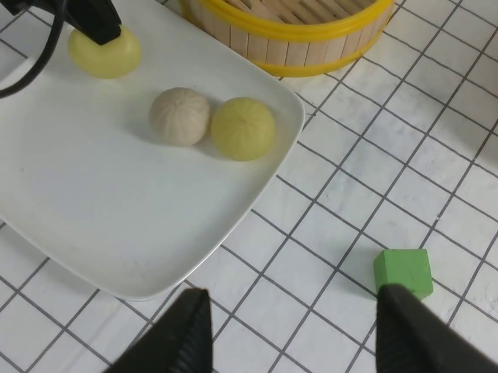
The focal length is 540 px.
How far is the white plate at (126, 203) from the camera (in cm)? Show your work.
True size ≈ 24.2 cm
Edge pixels: (36, 246), (207, 35)
Size in pixels = sqrt((207 - 36)^2 + (246 - 35)^2) = 272 px
Depth = focal length * true size / size in pixels = 540 * 24.2 / 272 = 48.0 cm
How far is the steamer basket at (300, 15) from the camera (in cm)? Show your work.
True size ≈ 18.8 cm
Edge pixels: (190, 20), (388, 20)
Size in pixels = 388 - 190 = 198 px
Depth = focal length * true size / size in pixels = 540 * 18.8 / 198 = 51.3 cm
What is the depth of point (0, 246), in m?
0.431
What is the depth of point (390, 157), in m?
0.491
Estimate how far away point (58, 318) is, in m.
0.412
